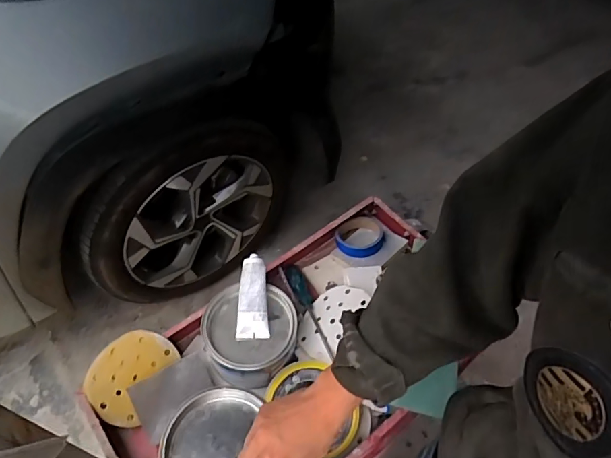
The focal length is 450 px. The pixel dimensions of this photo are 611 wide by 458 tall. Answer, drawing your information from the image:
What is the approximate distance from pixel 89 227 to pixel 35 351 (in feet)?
2.128

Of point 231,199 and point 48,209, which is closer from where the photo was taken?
point 48,209

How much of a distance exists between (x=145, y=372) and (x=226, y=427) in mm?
198

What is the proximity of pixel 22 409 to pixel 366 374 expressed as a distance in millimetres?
1301

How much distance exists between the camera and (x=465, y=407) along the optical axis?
0.508 m

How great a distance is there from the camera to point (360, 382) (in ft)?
1.562

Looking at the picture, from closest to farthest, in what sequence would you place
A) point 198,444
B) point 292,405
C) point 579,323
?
point 579,323 → point 292,405 → point 198,444

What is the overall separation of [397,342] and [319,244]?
1.461 feet

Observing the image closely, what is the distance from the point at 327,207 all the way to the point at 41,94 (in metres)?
1.003

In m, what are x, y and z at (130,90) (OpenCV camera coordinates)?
(-0.355, -0.280, 0.904)

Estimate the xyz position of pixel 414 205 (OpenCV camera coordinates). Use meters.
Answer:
(0.434, -0.096, 1.823)

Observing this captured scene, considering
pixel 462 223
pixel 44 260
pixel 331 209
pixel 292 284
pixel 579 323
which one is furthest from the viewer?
pixel 331 209

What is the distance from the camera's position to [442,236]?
1.358 ft

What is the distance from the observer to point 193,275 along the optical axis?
4.952 feet

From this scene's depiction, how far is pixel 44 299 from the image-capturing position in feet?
3.619

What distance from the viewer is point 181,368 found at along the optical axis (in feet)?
2.366

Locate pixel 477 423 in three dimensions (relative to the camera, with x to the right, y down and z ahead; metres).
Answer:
(0.177, 0.201, 0.472)

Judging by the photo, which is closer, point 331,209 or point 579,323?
point 579,323

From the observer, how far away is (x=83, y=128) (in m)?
0.890

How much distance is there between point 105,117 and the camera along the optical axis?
919mm

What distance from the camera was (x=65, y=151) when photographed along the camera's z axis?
874 millimetres

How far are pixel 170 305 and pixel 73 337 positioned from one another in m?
0.335
